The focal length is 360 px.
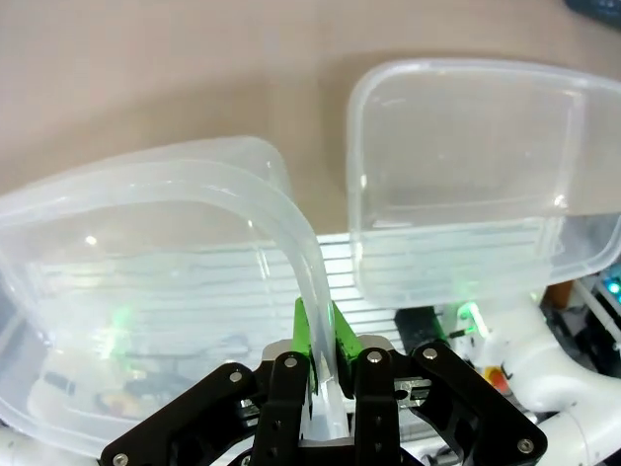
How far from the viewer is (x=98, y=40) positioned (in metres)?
0.262

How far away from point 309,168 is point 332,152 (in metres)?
0.027

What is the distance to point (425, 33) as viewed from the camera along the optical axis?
28.2 centimetres

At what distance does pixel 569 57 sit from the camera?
28.7cm

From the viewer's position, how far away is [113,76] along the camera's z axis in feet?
0.926

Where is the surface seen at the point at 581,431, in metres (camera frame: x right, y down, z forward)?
(0.388, 0.284, 0.347)

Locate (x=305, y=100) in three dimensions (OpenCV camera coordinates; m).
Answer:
(-0.005, -0.121, 0.311)

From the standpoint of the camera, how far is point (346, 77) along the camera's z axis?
0.990 ft

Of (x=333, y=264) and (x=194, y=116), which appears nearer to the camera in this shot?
(x=194, y=116)

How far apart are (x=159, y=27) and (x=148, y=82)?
53 mm

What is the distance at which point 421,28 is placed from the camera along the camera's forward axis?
279 mm

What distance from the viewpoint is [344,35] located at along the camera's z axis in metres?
0.282

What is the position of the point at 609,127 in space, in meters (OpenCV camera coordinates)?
(0.382, -0.136, 0.328)

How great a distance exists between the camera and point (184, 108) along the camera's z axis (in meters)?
0.306

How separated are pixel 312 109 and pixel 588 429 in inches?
22.06

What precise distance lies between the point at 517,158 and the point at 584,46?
6.57 inches

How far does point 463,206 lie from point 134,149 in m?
0.355

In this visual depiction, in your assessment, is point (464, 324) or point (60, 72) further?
point (464, 324)

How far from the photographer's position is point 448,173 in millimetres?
354

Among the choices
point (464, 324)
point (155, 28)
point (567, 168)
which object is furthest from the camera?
point (464, 324)

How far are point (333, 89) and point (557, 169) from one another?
0.940 feet

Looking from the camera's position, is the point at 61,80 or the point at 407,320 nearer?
the point at 61,80

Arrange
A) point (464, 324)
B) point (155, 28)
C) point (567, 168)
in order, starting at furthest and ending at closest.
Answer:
point (464, 324), point (567, 168), point (155, 28)
